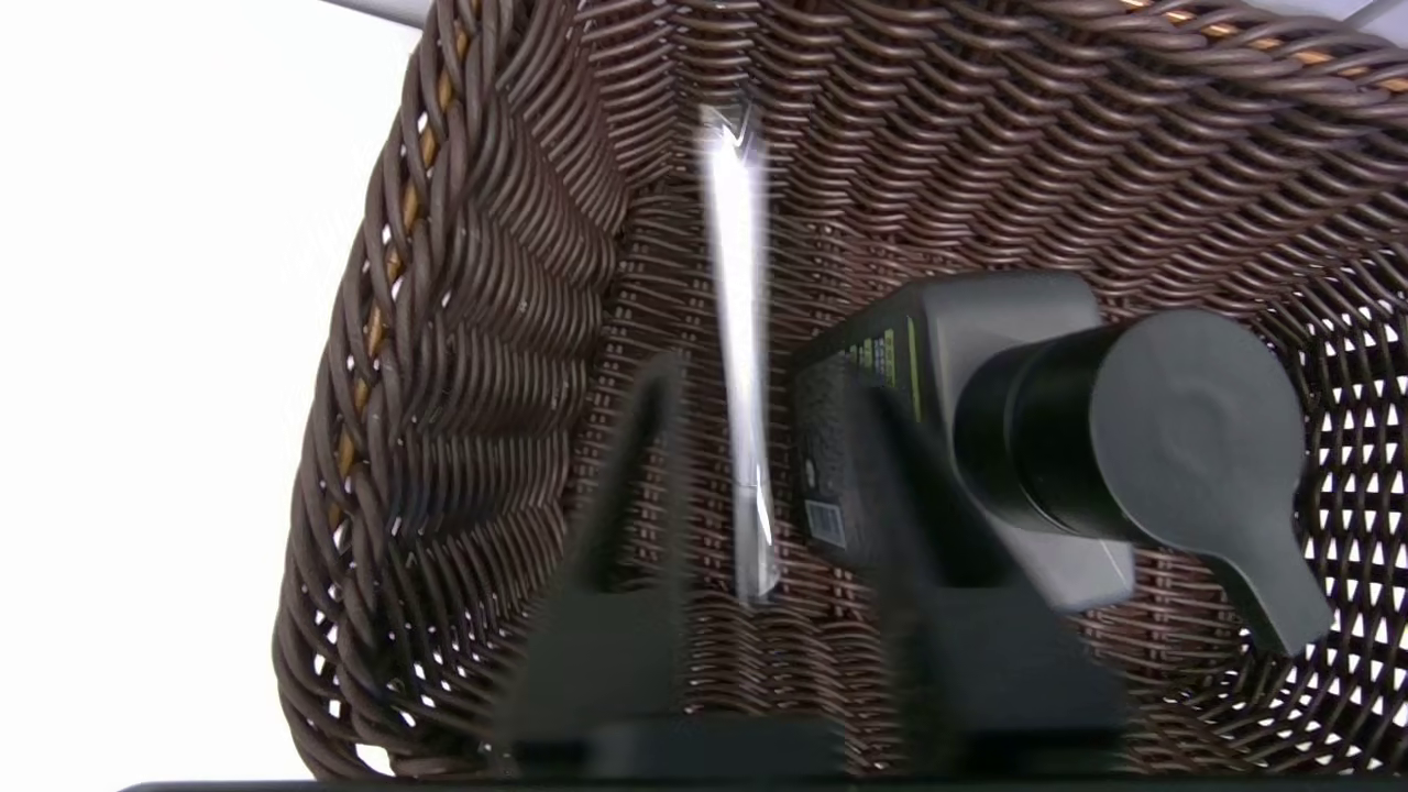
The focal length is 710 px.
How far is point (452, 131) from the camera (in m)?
0.133
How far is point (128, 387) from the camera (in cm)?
22.3
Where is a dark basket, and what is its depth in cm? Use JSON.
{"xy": [363, 363], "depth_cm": 12.8}
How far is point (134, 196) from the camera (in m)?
0.231
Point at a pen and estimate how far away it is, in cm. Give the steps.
Pixel: (738, 274)
Edges: (727, 105), (771, 591)
Apparent size = √((771 − 727)² + (591 − 105)²) = 488 px
True size ≈ 14.7 cm
Depth = focal length × true size ÷ apparent size = 710 × 14.7 ÷ 488 = 21.4 cm
